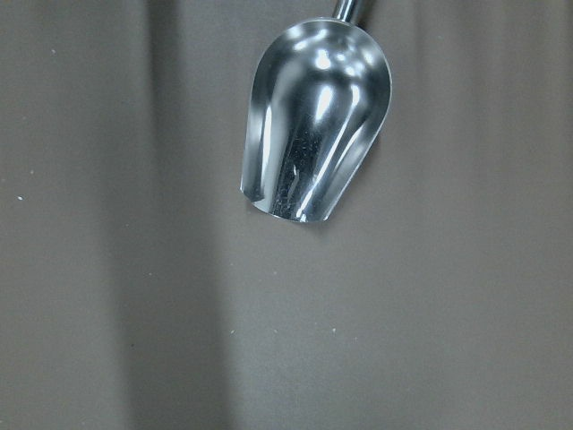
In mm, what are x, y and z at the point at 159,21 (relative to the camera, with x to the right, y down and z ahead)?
(-98, -148, 317)

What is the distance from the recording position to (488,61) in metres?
0.32

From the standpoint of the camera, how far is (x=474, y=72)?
0.32 meters

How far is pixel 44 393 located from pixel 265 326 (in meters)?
0.19

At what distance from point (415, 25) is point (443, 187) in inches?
5.02

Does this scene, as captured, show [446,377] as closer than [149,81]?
No

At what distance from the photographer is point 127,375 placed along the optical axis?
34.3cm

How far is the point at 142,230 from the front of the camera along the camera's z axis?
13.08 inches

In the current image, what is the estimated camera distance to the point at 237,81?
0.32 metres

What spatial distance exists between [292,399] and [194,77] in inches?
10.75

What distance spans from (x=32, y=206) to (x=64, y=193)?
2.8 cm

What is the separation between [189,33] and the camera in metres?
0.32

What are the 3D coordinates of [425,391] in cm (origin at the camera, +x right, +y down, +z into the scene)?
(11.6, 14.9, 34.8)

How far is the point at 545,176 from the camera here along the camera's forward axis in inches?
13.06

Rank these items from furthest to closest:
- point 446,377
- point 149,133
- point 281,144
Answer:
point 446,377 → point 149,133 → point 281,144

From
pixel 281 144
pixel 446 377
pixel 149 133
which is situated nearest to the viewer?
pixel 281 144

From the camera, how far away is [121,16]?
316mm

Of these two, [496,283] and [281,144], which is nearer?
[281,144]

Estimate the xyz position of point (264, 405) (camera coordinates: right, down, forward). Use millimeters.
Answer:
(-19, 161, 347)

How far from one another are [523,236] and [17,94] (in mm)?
417

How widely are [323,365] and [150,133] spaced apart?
23.5 cm

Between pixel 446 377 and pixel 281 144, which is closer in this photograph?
pixel 281 144

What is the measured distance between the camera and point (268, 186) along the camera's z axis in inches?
12.42
